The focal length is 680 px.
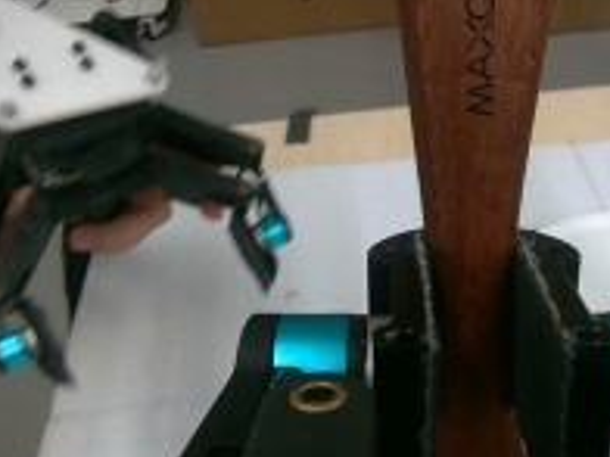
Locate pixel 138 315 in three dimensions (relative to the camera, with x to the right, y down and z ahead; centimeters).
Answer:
(-10.7, 5.8, 45.7)

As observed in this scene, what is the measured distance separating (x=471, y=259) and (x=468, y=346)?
0.014 meters

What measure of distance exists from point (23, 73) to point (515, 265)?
237mm

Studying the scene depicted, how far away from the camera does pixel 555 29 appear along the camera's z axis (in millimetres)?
1796

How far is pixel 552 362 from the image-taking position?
0.247ft

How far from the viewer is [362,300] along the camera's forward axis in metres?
0.435

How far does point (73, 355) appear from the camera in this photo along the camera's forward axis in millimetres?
442

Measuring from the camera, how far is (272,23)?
1.931 m

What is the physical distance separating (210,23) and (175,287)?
1.591 metres

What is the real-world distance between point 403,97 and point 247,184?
1417 millimetres

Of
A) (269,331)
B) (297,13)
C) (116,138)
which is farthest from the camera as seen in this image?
(297,13)

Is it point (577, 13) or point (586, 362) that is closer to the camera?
point (586, 362)

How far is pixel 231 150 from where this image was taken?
1.083 ft

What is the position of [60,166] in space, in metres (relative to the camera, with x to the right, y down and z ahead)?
(-0.104, -0.026, 0.310)

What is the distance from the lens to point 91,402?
1.359 ft

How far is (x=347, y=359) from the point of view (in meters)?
0.084

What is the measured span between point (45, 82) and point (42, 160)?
0.042 metres

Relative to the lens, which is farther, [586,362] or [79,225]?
[79,225]

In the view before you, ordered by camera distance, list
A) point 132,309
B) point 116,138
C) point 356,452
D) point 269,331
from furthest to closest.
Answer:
point 132,309 → point 116,138 → point 269,331 → point 356,452

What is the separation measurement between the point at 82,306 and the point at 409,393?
0.429 meters

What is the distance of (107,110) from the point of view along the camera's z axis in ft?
0.970

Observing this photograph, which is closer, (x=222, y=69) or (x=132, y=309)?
(x=132, y=309)

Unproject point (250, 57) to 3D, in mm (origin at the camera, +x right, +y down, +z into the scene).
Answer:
(-142, -466, 1915)
